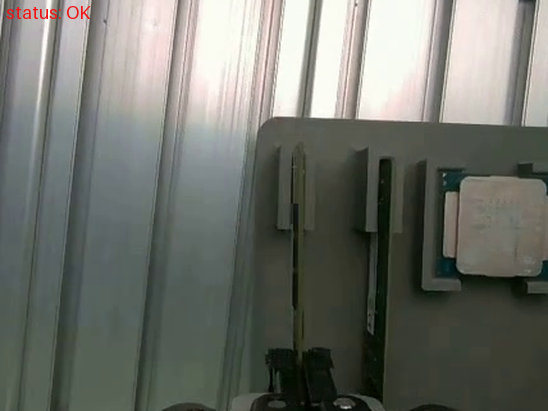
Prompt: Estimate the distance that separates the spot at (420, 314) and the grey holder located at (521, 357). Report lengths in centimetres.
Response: 5.2 cm

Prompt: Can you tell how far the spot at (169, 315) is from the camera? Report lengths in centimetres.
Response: 23.3 cm

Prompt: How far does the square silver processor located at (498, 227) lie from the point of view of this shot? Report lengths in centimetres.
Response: 22.0 cm

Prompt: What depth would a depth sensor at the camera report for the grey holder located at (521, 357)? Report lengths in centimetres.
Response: 23.4 cm

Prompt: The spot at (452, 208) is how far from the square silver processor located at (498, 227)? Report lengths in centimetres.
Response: 2.2 cm

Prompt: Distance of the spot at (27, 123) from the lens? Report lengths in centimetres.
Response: 23.1 cm

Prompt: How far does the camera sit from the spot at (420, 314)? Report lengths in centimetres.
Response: 23.2 cm

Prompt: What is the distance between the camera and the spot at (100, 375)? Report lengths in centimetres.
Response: 23.2 cm

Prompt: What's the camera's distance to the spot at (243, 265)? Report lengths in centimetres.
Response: 23.5 cm

